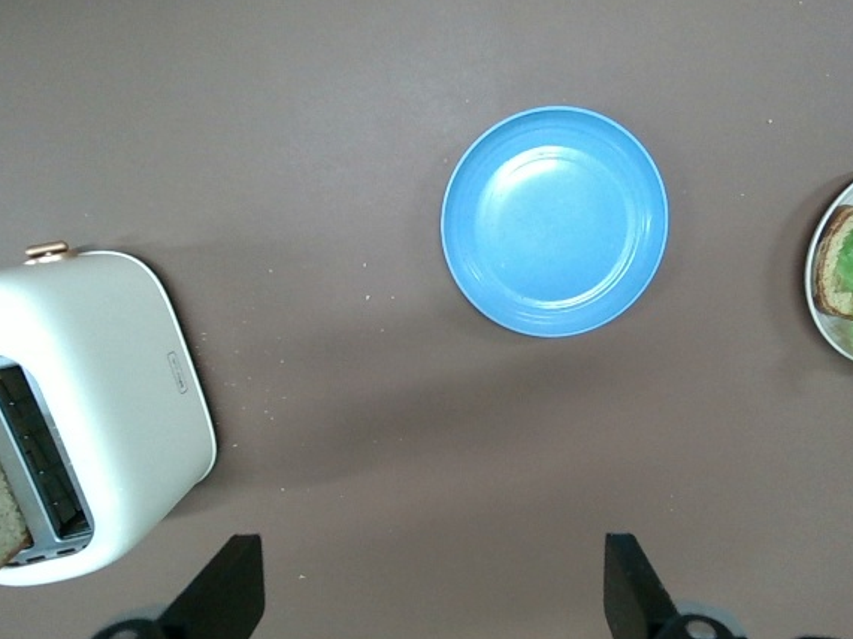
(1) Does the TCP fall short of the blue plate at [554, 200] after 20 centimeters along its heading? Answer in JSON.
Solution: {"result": true}
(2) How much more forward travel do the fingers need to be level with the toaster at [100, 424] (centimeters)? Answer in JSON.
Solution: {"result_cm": 23.1}
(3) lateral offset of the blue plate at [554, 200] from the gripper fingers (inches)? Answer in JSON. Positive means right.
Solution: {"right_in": 3.3}
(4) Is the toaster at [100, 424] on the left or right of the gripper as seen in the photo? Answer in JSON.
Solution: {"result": "left"}
